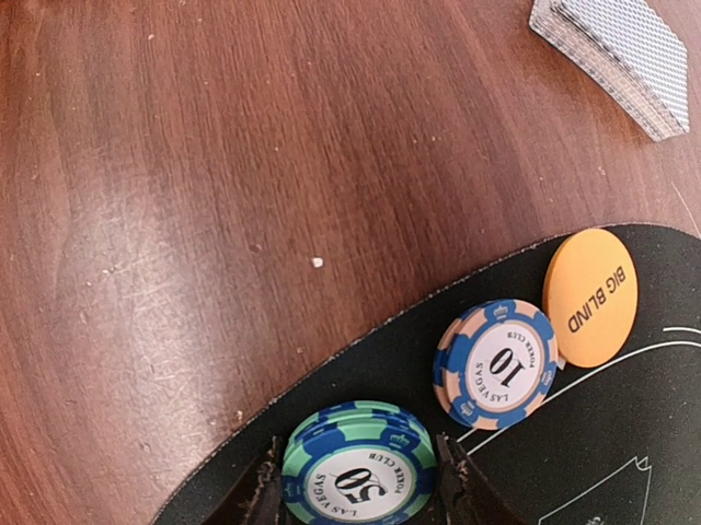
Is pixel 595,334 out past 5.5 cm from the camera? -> Yes.
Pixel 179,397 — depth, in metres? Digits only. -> 0.091
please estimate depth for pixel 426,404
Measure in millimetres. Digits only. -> 101
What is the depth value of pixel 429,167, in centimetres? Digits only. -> 10.7
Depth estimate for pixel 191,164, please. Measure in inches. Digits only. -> 3.7
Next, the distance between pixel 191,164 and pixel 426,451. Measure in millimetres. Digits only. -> 96
